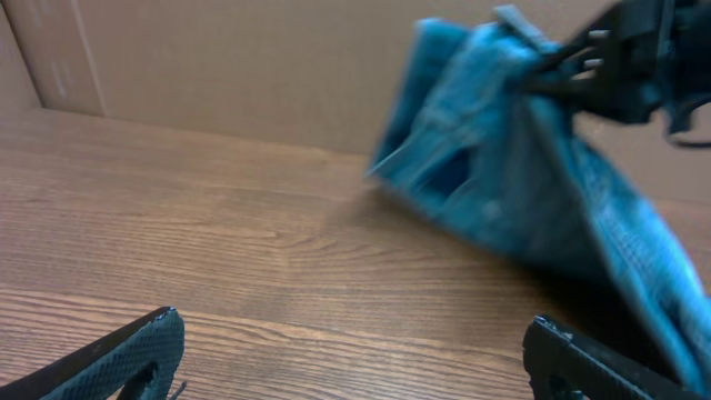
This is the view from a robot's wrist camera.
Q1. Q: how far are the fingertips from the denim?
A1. The gap between the jaw tips and the denim is about 299 mm.

